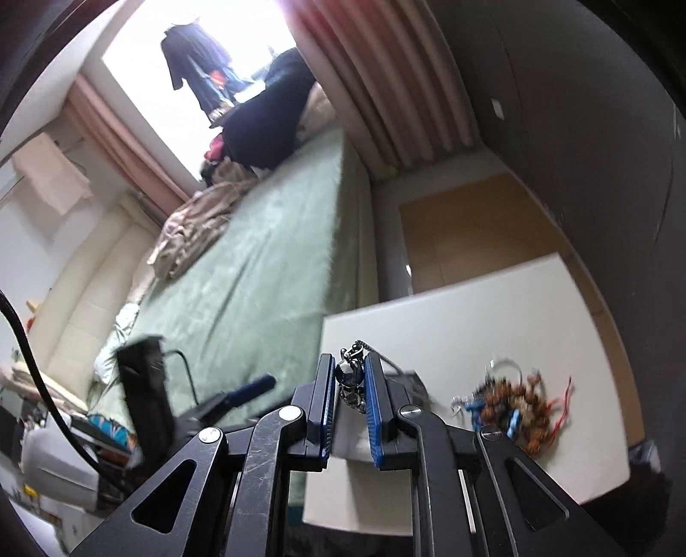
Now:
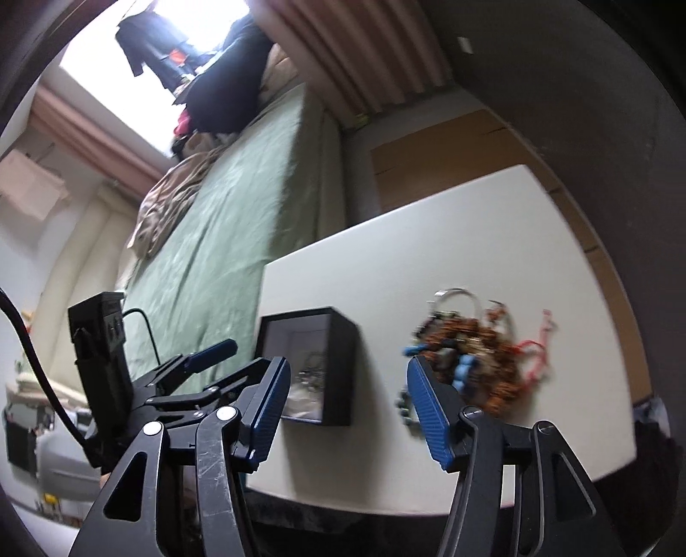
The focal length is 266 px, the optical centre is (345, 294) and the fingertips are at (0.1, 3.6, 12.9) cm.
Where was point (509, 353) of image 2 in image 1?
[544, 409]
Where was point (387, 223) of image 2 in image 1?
[444, 298]
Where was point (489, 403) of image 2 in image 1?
[528, 446]
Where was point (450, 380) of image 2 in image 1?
[505, 429]
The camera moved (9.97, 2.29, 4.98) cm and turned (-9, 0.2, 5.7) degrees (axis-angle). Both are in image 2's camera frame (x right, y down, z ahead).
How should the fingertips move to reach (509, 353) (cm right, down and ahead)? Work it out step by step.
Match in image 1: (544, 409)
Lens distortion: too large to triangulate
Estimated depth ≈ 18.4 cm
Right of the camera ≈ 13.4 cm
Down from the camera ≈ 4.8 cm
Offset = (right, down, depth) - fingertips = (13.4, 4.8, 18.4) - (0.1, 3.6, 12.9) = (13.3, 1.2, 5.5) cm
Is that point where the fingertips would close? no
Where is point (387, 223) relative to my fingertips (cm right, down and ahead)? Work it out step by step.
Match in image 1: (444, 298)
Lens distortion: too large to triangulate
Estimated depth ≈ 34.3 cm
Right of the camera ≈ 5.6 cm
Down from the camera ≈ -9.5 cm
Offset = (right, down, depth) - fingertips = (5.6, -9.5, 34.3) - (0.1, 3.6, 12.9) = (5.5, -13.1, 21.4) cm
Is that point where the fingertips would close? no
